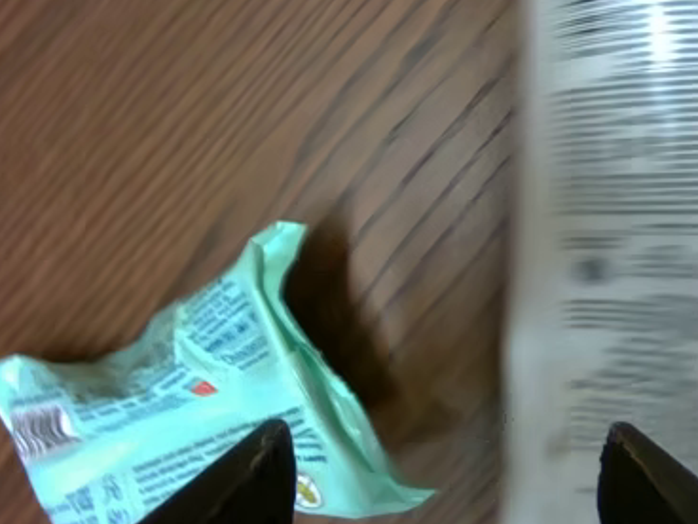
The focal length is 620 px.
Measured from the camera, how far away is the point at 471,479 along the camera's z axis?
0.187 metres

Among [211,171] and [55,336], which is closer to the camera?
[211,171]

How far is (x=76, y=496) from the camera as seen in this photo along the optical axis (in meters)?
0.199

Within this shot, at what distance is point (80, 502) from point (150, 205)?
9.1 centimetres

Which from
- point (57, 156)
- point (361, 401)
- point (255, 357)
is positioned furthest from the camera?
point (57, 156)

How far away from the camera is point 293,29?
189mm

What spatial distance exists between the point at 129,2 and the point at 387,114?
0.298 ft

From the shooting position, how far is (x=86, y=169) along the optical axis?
212mm

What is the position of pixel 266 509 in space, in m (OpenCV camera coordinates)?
(-0.011, 0.033, 0.087)

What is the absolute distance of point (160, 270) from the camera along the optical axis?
0.209 metres

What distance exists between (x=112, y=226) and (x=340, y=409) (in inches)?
3.99

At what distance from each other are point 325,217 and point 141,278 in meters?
0.065

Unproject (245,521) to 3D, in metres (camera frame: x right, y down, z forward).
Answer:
(-0.012, 0.032, 0.080)

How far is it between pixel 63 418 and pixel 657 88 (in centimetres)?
18.8

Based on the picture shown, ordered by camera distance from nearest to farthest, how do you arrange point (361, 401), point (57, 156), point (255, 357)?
point (255, 357) → point (361, 401) → point (57, 156)

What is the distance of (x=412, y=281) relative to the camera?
0.610ft

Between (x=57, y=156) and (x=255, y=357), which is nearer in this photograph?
(x=255, y=357)

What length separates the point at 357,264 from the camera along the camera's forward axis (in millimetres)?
190

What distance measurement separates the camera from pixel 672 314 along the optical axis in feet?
0.450

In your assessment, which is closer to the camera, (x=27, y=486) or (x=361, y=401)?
(x=361, y=401)

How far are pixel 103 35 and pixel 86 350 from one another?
102mm

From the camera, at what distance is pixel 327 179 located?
19.0 centimetres

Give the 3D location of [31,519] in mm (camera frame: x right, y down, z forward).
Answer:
(-106, 87, 231)
